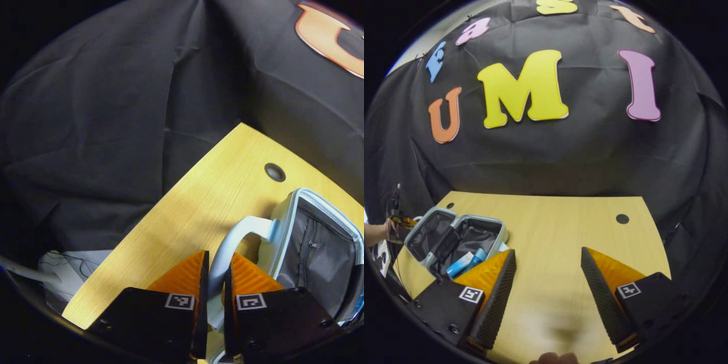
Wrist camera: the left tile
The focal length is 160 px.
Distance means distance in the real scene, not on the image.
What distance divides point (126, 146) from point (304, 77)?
533 millimetres

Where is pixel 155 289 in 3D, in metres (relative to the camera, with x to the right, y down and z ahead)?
(-0.021, 0.074, 0.078)

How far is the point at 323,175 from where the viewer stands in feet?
1.061

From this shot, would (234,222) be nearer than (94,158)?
Yes

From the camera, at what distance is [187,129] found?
48.4 centimetres

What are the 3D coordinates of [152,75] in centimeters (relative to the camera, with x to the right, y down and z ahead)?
(-9.3, -29.5, 31.2)

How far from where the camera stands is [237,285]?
76mm

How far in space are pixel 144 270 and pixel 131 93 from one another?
0.418 metres

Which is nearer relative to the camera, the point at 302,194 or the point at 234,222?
the point at 302,194

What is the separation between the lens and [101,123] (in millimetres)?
384

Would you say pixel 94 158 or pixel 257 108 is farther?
pixel 94 158

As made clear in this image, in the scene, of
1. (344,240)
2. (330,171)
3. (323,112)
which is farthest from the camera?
(330,171)

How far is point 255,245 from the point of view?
19.2 cm

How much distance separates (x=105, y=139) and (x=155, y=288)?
46.8cm

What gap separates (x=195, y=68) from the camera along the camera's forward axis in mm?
321

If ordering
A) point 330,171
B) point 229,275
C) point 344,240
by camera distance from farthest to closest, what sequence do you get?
1. point 330,171
2. point 344,240
3. point 229,275

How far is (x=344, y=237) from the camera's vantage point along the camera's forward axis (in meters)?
0.152

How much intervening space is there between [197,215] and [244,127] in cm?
31.3

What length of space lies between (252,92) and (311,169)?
0.284 meters

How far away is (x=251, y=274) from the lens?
3.37 inches

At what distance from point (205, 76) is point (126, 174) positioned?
0.449 meters

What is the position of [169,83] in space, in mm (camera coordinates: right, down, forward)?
(-51, -285, 340)

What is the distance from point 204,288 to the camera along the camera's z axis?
0.258 ft
